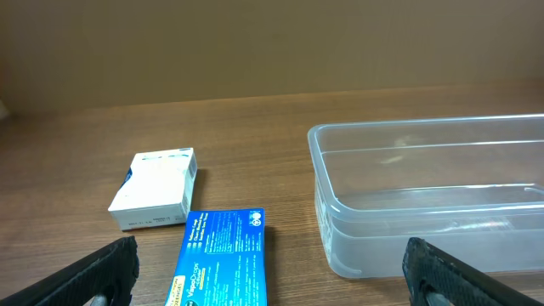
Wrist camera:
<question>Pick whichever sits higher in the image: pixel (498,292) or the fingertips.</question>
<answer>The fingertips.</answer>
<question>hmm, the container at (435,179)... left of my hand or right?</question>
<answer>Right.</answer>
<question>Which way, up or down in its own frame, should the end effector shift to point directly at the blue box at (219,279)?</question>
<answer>Down.</answer>
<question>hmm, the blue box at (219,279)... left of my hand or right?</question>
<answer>Left.</answer>
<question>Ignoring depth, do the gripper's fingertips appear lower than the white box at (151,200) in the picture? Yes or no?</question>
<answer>Yes.</answer>
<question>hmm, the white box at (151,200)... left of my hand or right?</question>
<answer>Left.</answer>
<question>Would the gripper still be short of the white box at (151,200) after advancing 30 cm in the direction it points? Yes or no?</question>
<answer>No.</answer>
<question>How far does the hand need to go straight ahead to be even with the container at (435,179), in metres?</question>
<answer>0.227 m.</answer>
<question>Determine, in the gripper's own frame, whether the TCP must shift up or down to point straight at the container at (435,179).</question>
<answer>Down.</answer>
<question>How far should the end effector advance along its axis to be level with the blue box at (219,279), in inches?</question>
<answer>3.5 in.</answer>
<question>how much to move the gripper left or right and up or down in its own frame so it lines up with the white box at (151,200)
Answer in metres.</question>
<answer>0.133 m to the left, then 0.106 m down.</answer>
